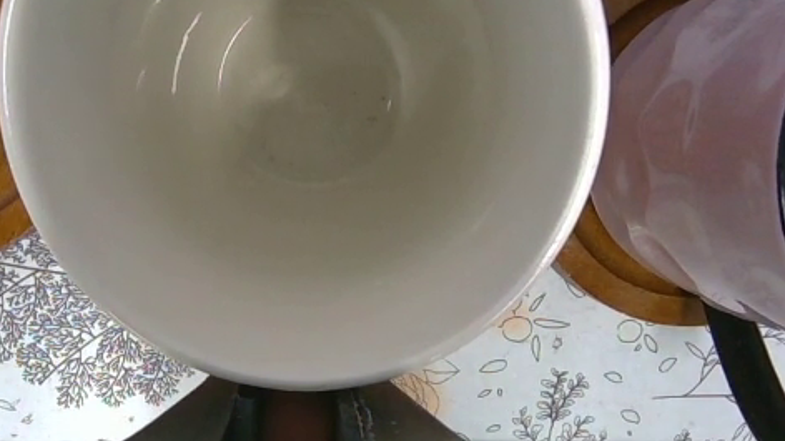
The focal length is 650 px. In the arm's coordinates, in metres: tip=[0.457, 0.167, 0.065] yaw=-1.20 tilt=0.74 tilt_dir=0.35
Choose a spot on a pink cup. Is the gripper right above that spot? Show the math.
Pink cup: pixel (712, 185)
Where the gripper would land: (298, 340)
Gap right in the image ≈ 0.080 m
Gap up in the image ≈ 0.035 m
Image right, in the arm's axes = (cos(yaw), sin(yaw)) = (cos(-1.20), sin(-1.20)) = (0.362, -0.932)
Image up, in the arm's axes = (-sin(yaw), cos(yaw)) = (0.932, 0.362)
Move = gap right × image right + gap up × image up = 0.080 × (0.362, -0.932) + 0.035 × (0.932, 0.362) = (0.062, -0.062) m
Target = tip + move = (0.457, 0.167) + (0.062, -0.062) = (0.519, 0.105) m
Distance to move = √(0.062² + (-0.062)²) = 0.088 m
Lined up (within 0.02 m)? 0.088 ≥ 0.02, so no
